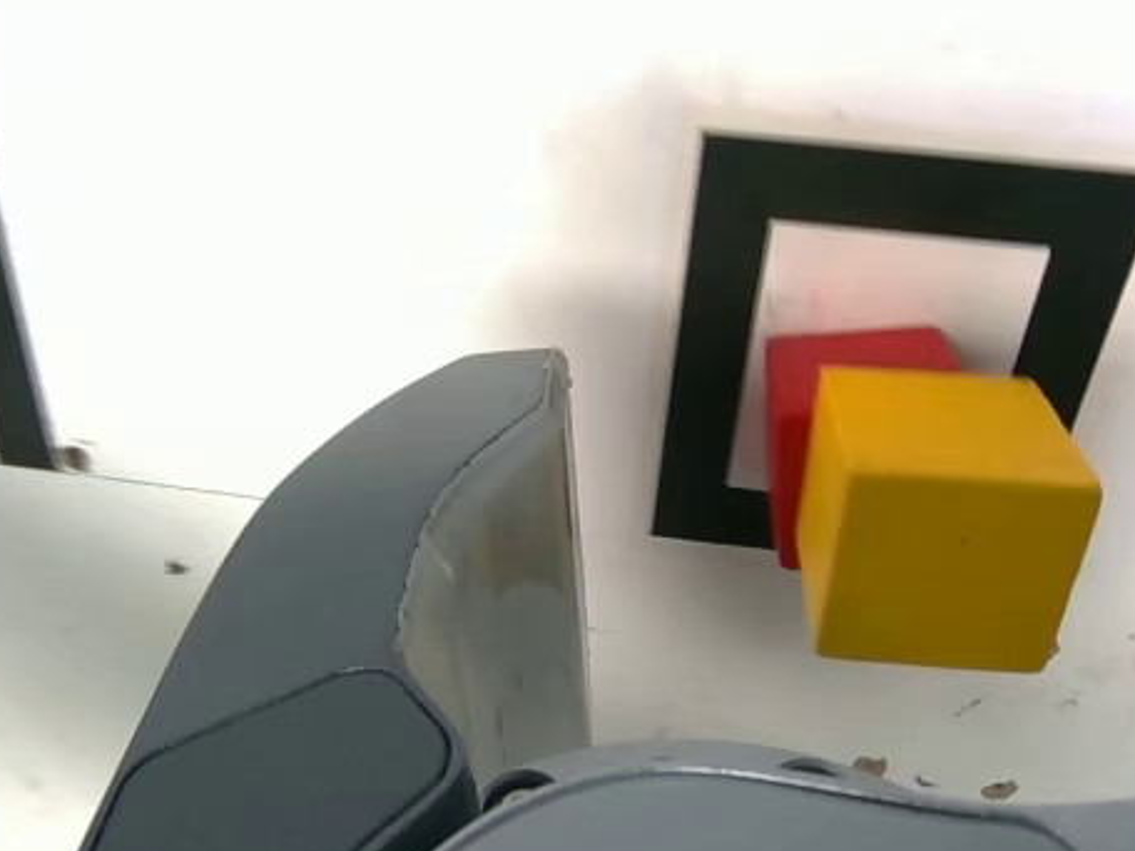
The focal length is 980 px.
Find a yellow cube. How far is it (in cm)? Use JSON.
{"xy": [952, 496], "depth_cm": 15.9}
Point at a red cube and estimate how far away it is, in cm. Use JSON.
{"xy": [797, 359], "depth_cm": 22.0}
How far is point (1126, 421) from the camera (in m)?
0.230
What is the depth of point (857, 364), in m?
0.214
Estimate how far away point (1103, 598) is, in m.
0.255
